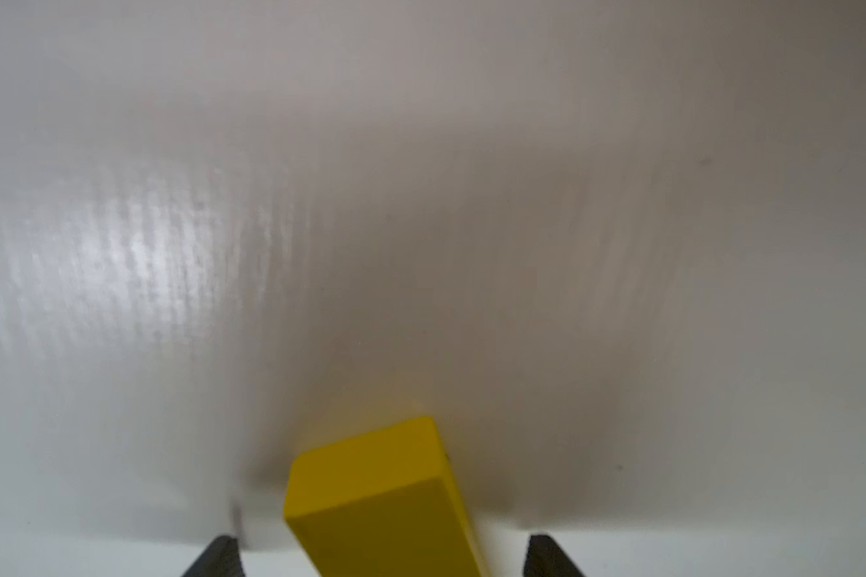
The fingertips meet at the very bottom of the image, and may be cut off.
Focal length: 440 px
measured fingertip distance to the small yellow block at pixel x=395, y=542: 0.017 metres
